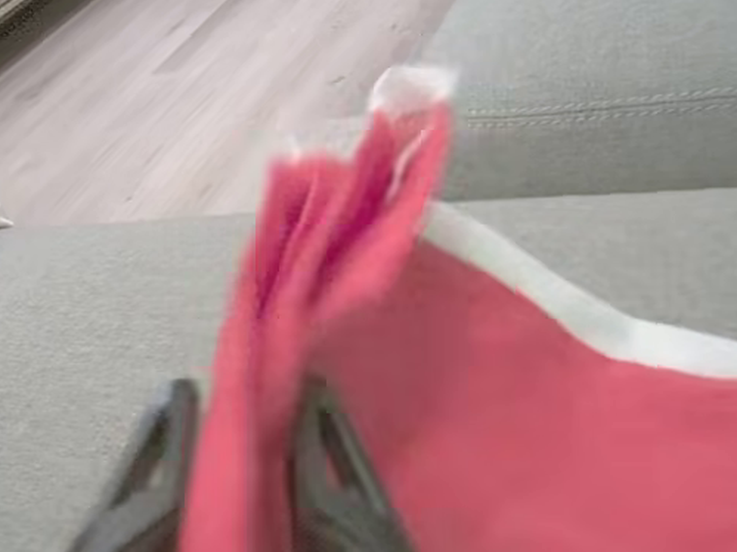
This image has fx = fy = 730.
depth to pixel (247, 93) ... 4.9 feet
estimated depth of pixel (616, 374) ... 0.7 feet
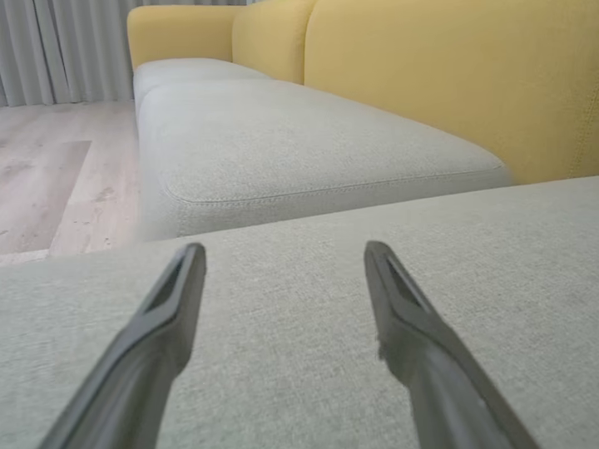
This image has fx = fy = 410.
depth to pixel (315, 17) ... 4.6 feet
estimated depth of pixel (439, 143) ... 2.3 feet
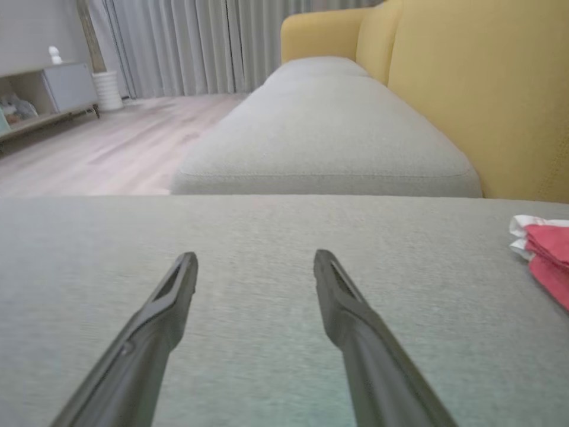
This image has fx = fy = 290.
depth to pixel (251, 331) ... 0.6 feet
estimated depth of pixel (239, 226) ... 0.9 feet
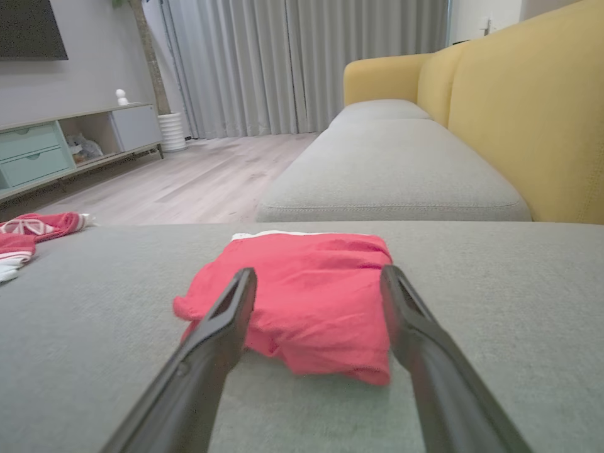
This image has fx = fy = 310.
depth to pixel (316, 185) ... 2.3 feet
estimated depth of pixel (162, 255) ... 1.3 feet
